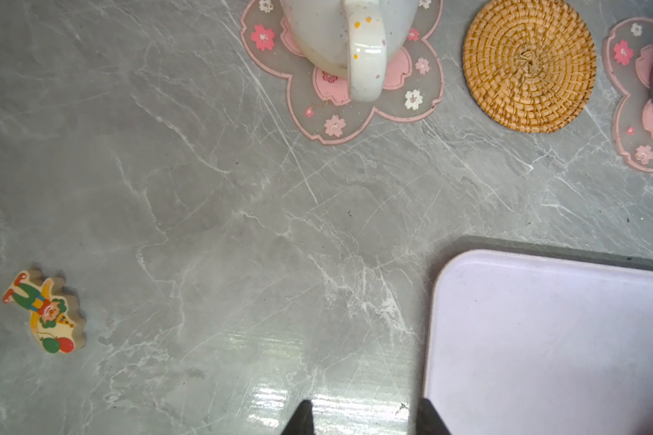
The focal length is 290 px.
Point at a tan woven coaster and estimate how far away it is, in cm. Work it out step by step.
Position in the image: (528, 46)
Edges: (463, 62), (595, 62)
Size in the image = 595 - 463 = 132 px
Physical size ≈ 10.8 cm
Depth = focal length * physical size / size in the image = 290 * 10.8 / 132 = 23.7 cm
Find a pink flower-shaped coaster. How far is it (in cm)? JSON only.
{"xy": [330, 118], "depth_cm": 21.7}
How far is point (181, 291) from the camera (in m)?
0.205
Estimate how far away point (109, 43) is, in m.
0.208
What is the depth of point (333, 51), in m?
0.179
